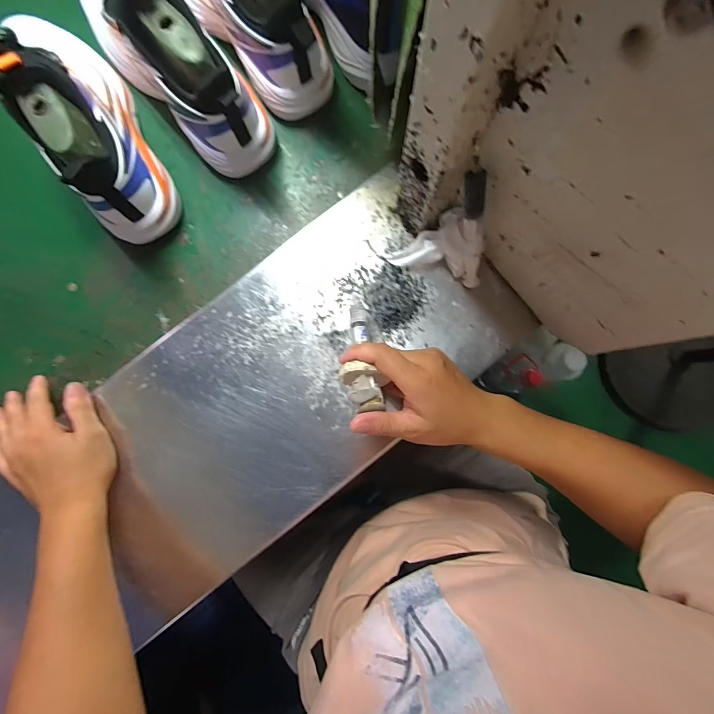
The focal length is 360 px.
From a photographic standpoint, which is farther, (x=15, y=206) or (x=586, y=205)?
(x=15, y=206)

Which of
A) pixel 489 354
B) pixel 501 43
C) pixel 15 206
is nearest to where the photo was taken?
pixel 501 43

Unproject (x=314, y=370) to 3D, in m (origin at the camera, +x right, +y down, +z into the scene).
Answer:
(-0.045, 0.014, 0.371)

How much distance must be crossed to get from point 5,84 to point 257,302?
0.26 meters

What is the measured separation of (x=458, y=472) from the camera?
50.2 centimetres

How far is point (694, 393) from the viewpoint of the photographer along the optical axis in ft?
3.09

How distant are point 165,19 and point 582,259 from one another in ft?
1.29

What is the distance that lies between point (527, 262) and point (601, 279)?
71 millimetres

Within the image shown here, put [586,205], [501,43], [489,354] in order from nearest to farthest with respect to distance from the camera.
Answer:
1. [501,43]
2. [586,205]
3. [489,354]

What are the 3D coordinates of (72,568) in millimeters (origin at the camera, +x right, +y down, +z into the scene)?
(-239, 178, 300)

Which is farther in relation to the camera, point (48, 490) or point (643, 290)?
point (48, 490)

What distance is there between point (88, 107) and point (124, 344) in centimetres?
22.8

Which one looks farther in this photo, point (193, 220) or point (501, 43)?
point (193, 220)

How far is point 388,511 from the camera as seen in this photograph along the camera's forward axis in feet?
1.57

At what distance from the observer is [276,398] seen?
14.51 inches

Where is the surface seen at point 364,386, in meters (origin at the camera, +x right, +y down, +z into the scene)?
(0.006, 0.025, 0.303)

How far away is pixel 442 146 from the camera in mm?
243

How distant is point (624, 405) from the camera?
1.02 m

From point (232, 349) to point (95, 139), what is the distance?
22.5cm

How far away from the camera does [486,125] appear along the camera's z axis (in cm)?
24.9

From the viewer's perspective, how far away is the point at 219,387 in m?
0.37

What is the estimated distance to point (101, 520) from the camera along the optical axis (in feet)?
1.10

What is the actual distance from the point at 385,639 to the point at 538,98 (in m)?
0.41
